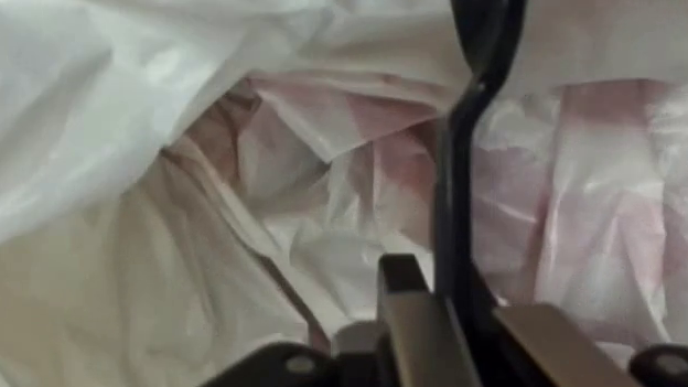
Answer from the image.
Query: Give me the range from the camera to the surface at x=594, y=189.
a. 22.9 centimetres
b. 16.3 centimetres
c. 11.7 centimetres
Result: a
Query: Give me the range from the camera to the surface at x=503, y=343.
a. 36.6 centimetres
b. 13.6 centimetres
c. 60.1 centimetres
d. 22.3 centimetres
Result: b
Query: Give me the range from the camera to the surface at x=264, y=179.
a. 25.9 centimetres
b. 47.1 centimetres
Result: a
